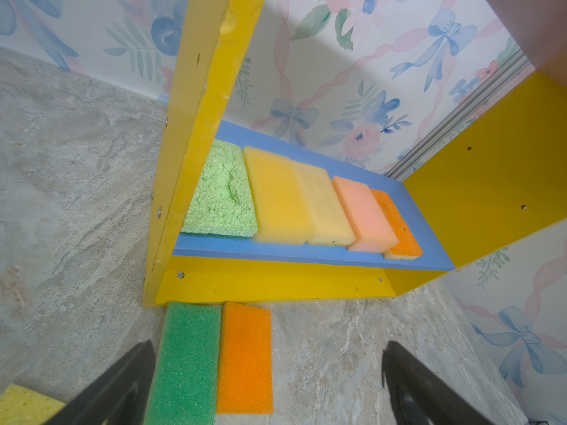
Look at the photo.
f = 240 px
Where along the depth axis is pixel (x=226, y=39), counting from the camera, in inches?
Pixel (x=226, y=39) sits about 3.7 inches away.
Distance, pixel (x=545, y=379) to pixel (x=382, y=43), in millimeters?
~833 millimeters
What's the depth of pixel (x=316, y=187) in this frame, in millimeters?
Approximately 322 millimeters.
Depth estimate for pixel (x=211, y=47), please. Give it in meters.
About 0.101 meters from the camera.
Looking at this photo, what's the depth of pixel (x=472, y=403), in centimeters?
Depth: 48.9 centimeters.
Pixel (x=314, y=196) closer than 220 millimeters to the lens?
No.
